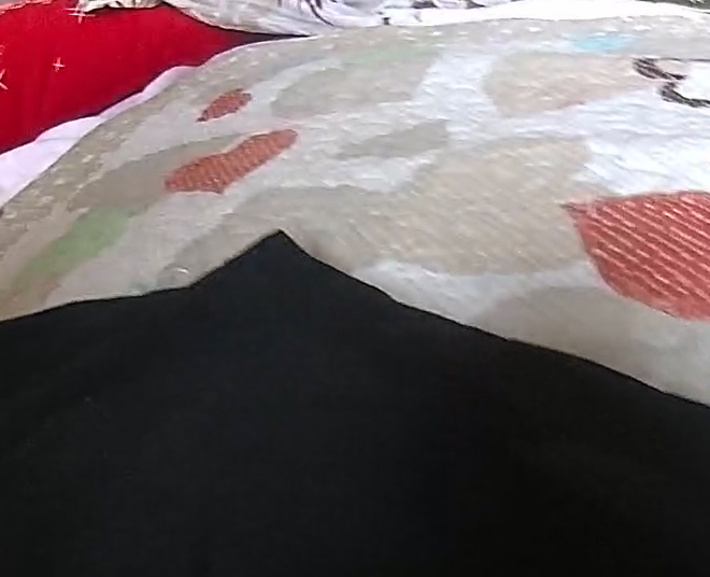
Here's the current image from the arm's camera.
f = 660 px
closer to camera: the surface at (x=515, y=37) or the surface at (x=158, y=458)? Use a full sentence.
Measured from the camera, the closer of the surface at (x=515, y=37) and the surface at (x=158, y=458) is the surface at (x=158, y=458).
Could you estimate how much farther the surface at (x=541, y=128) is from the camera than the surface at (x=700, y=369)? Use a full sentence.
The camera's distance to the surface at (x=541, y=128) is greater than its distance to the surface at (x=700, y=369) by 16.7 cm.
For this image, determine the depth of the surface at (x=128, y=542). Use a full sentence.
The surface at (x=128, y=542) has a depth from the camera of 16.6 cm.
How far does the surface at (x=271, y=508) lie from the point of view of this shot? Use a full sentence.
The photo places the surface at (x=271, y=508) at a depth of 16.1 cm.
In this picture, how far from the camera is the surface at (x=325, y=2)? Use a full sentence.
The camera sees the surface at (x=325, y=2) at a depth of 69.0 cm.
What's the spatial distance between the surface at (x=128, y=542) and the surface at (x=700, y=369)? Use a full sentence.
The surface at (x=128, y=542) and the surface at (x=700, y=369) sit about 17.0 cm from each other.
